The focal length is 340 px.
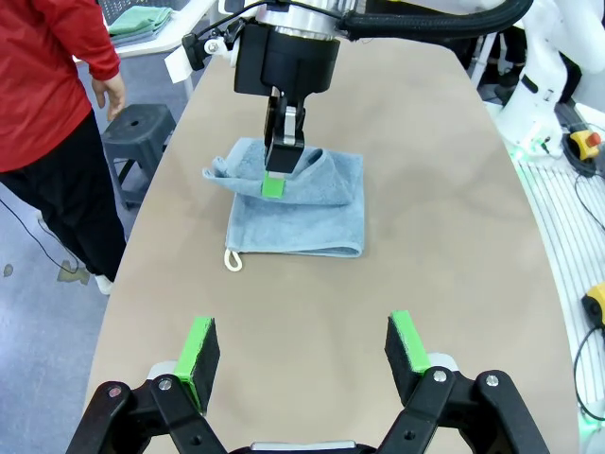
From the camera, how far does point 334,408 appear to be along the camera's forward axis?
316mm

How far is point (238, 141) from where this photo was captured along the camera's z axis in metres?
0.49

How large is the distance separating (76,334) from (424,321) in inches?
55.54

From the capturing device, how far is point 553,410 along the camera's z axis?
0.974ft

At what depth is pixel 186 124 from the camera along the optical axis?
557 millimetres

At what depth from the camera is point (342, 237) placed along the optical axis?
422mm

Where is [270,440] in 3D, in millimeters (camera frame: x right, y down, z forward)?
(-30, 204, 295)

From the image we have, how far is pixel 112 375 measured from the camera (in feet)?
1.05

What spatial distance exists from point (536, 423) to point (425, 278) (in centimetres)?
23.7

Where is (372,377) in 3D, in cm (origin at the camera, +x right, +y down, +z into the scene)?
(7.5, 15.2, 33.4)

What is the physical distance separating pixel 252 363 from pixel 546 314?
0.38 meters

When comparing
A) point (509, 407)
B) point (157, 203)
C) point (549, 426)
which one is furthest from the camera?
point (157, 203)

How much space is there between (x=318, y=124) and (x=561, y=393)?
0.55m

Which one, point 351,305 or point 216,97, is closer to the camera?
point 351,305

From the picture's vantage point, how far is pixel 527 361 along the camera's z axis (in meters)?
0.34

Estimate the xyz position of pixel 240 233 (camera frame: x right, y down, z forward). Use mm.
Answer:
(-76, 0, 426)

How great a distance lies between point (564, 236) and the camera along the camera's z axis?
2.017 feet

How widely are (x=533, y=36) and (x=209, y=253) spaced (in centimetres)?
83.5

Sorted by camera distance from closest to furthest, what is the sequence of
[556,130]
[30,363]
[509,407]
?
[509,407], [556,130], [30,363]

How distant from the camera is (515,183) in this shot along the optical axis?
0.50m

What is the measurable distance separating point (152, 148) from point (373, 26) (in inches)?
48.45

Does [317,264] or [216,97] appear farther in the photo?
[216,97]

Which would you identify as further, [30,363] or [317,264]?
[30,363]
